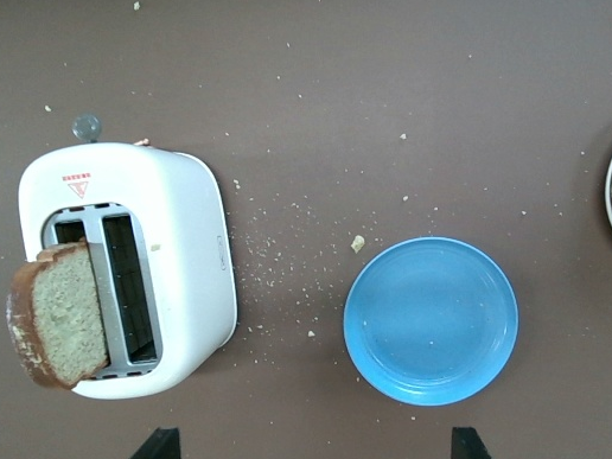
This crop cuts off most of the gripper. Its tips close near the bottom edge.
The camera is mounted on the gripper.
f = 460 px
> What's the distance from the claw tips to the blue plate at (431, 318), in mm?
395
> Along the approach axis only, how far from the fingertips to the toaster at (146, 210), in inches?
9
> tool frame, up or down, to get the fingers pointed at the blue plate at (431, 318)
down
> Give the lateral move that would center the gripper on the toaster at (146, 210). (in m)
0.16 to the left
